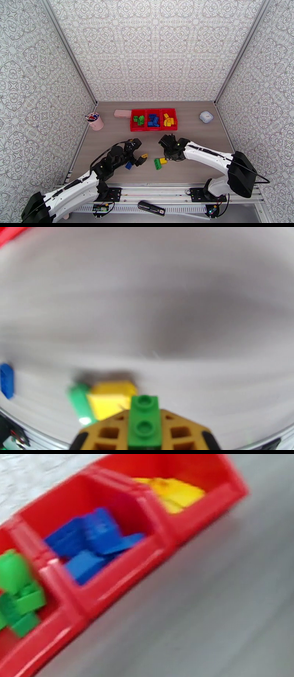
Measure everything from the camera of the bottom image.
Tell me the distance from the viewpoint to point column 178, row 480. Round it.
0.46 metres.
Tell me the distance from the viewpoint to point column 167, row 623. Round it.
0.31 metres.
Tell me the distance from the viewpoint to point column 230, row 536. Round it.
0.37 metres.
